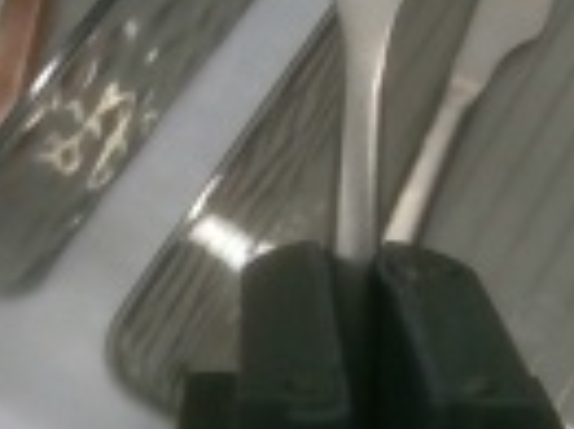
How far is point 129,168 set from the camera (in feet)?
0.87

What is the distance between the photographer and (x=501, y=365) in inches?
3.23

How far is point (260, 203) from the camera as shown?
260 mm

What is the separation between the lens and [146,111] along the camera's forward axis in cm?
25.5

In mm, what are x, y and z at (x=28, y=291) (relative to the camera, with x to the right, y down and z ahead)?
(-70, 21, 255)

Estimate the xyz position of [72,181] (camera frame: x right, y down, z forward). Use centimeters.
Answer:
(-5.3, -0.8, 23.3)

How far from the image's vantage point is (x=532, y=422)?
0.08 m

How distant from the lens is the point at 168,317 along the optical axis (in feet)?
0.83

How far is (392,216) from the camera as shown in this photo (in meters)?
0.26

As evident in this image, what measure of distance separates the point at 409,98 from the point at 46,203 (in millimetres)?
107

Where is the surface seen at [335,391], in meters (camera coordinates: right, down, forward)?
(0.004, 0.015, 0.081)

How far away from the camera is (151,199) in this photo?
0.26m

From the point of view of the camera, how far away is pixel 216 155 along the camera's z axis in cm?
26.8
